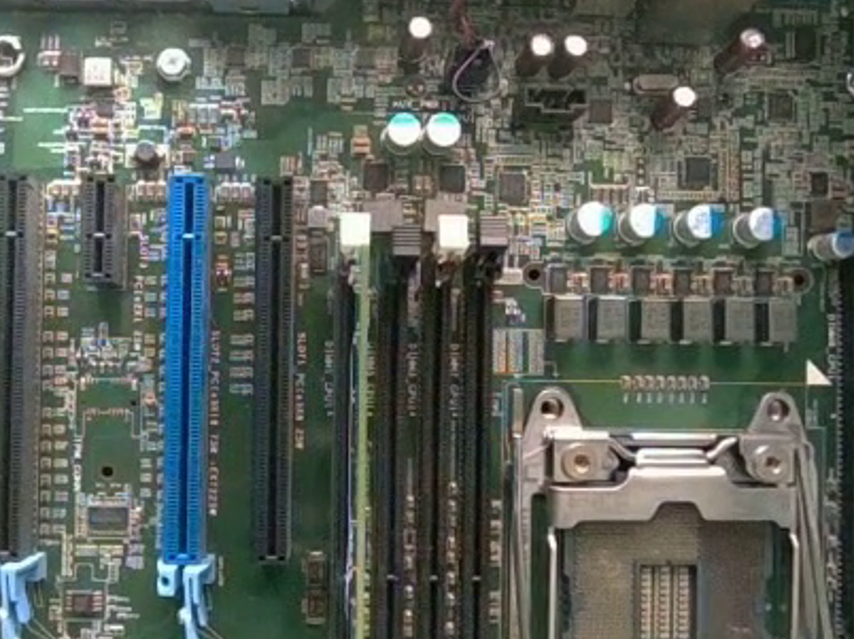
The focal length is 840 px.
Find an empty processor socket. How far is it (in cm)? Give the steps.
Position in the image: (668, 589)
Edges: (570, 610), (757, 610)
Apparent size = 757 - 570 = 187 px
Actual size ≈ 4.7 cm
Depth = focal length × actual size / apparent size = 840 × 4.7 / 187 = 21.1 cm
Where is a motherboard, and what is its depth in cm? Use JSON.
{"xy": [105, 465], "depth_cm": 20.4}
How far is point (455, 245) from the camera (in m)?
0.187
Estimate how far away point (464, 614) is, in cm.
20.1
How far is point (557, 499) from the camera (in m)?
0.198
